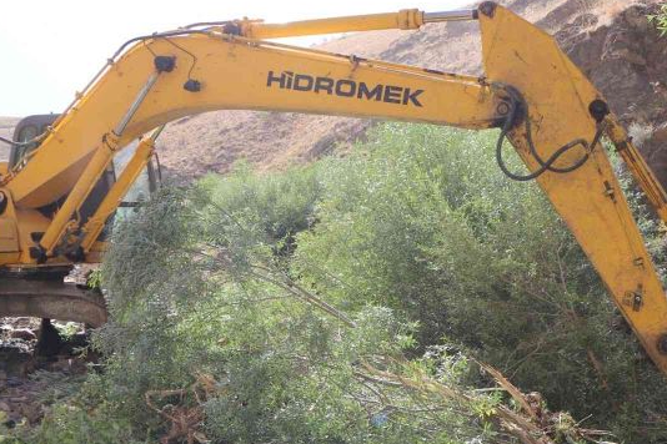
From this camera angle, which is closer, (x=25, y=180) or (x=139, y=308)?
(x=139, y=308)

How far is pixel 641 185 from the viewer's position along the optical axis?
257 inches

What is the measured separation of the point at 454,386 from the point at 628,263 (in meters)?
1.47

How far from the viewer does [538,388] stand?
7855 mm

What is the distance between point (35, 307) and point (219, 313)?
3.27 meters

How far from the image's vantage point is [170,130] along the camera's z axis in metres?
42.6

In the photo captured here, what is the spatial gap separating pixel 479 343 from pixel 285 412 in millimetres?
3133

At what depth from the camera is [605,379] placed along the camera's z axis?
789cm

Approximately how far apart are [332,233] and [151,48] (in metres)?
3.03

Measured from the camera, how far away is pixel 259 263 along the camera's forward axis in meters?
7.02

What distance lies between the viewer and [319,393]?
6007 mm

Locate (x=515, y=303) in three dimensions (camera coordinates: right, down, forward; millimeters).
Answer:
(1602, 721, 8265)

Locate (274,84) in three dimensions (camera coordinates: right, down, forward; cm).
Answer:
(-47, -109, 745)

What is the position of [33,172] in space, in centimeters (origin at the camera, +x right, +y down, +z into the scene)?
(-281, -46, 887)

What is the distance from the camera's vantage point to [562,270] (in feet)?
26.9

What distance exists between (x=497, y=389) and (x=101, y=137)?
414 centimetres

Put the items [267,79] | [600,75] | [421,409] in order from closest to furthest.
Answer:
[421,409] < [267,79] < [600,75]

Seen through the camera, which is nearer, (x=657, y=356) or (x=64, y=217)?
(x=657, y=356)

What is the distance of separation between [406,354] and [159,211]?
2.50 metres

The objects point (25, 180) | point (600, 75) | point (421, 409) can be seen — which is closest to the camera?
point (421, 409)

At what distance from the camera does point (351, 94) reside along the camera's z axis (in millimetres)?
7169

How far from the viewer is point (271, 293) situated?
22.8 feet

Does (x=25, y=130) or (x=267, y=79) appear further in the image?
(x=25, y=130)
